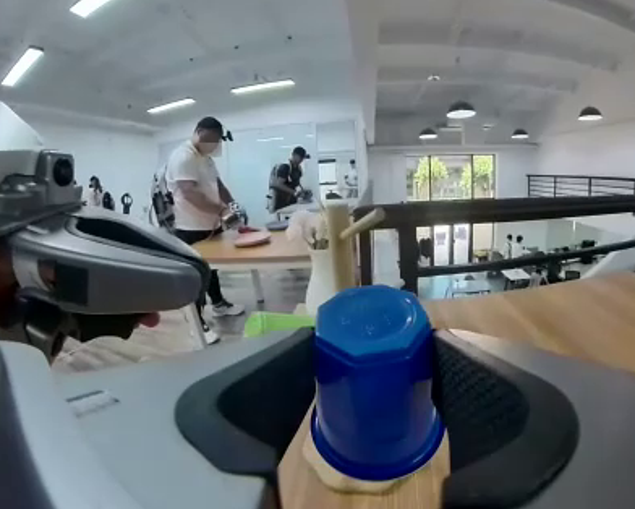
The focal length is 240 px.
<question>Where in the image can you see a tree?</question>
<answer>[337, 258]</answer>
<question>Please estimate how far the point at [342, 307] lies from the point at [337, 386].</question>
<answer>Straight line: 32 mm.</answer>
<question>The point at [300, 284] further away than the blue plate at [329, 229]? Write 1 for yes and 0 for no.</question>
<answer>I can't see the blue plate here.</answer>
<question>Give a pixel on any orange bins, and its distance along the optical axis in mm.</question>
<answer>I can't spot any orange bins.</answer>
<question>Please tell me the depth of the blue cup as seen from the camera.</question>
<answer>I'd say 87 mm.</answer>
